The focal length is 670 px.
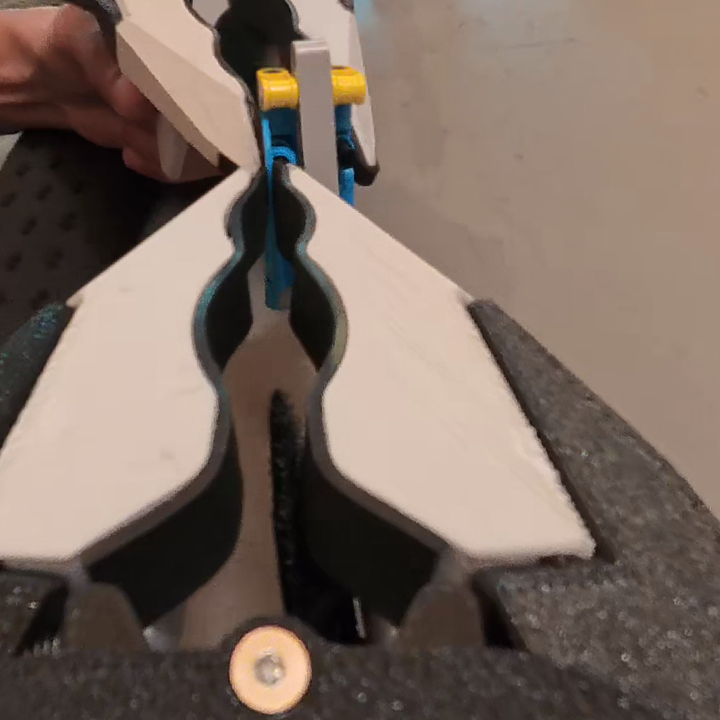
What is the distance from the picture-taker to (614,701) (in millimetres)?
58

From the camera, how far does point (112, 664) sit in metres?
0.055

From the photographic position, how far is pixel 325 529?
0.260 feet

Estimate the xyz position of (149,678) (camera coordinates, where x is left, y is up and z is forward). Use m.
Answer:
(0.017, -0.023, 0.054)

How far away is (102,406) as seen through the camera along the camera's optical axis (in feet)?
0.256

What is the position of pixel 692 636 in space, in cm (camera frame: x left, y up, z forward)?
(-2.7, -2.2, 6.6)

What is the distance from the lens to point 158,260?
0.326ft

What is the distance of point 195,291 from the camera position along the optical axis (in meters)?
0.095

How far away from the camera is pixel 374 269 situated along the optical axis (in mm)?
102

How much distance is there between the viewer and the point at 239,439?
0.776 feet

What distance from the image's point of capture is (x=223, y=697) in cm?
5.5
